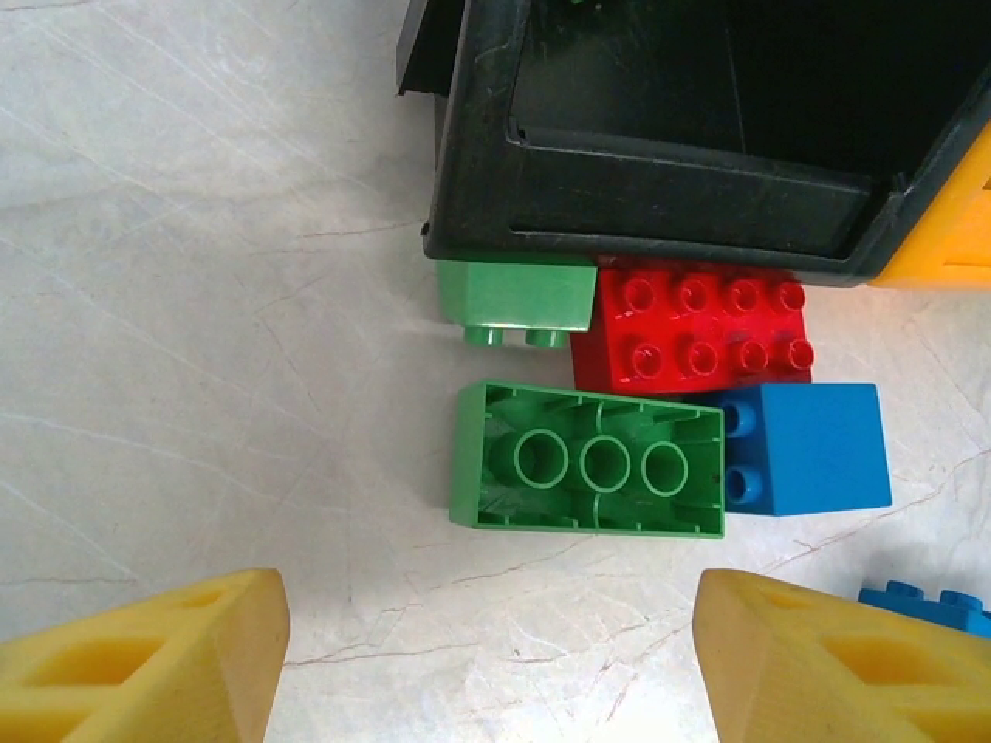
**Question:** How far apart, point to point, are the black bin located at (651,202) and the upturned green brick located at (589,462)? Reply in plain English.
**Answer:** My estimate is 2.4 inches.

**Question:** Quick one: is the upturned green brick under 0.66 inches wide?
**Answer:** No.

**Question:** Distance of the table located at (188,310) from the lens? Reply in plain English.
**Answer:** The depth is 5.3 inches.

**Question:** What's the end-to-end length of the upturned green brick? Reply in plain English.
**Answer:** Best guess, 2.6 inches.

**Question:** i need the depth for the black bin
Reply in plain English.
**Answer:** About 5.0 inches.

